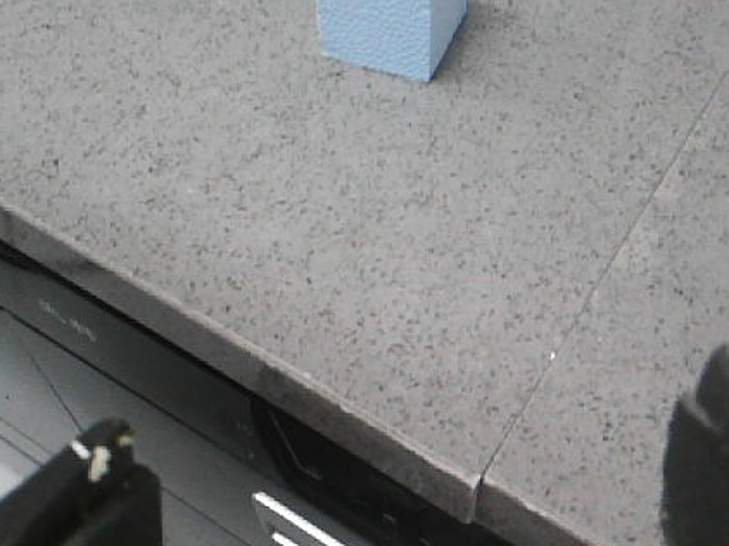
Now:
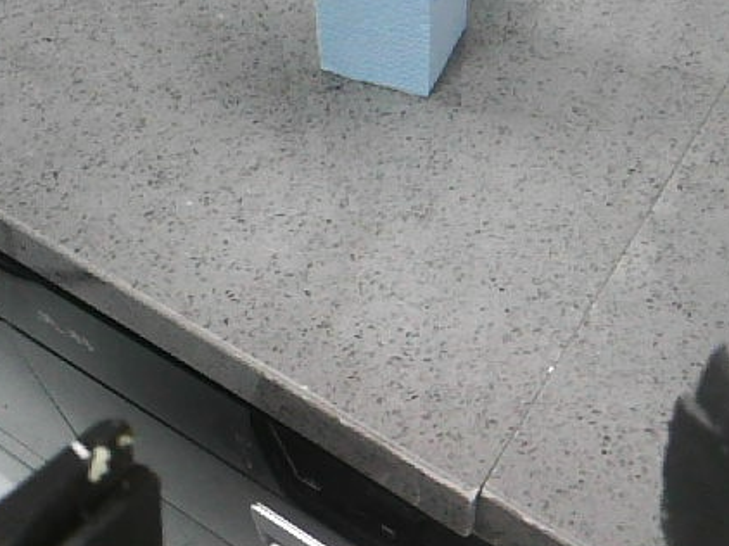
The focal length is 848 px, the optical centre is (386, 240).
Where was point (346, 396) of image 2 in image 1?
[348, 384]
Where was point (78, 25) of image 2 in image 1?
[77, 11]
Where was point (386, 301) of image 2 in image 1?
[387, 288]
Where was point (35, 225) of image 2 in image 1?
[36, 213]
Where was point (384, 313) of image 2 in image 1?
[385, 300]
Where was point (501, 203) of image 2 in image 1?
[503, 189]
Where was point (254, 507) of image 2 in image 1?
[255, 496]
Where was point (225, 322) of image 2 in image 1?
[226, 309]
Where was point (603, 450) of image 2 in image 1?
[605, 436]
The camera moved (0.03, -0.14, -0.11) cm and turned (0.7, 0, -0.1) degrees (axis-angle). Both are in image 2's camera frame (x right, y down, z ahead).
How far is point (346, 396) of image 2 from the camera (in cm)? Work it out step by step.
In image 1: (348, 384)
Lens distortion: small
Corrected for the turn = (348, 384) rotated by (-0.7, 0, 0.1) degrees = (348, 395)
Shift in x = 348 - 346 = 2 px, too small to triangulate
Estimated depth: about 32.6 cm
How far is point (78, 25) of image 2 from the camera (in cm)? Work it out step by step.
In image 1: (77, 11)
Lens distortion: small
Corrected for the turn = (77, 11) rotated by (-0.7, 0, 0.1) degrees = (78, 22)
Shift in y = 22 - 25 = -3 px, too small to triangulate
Estimated depth: about 46.8 cm
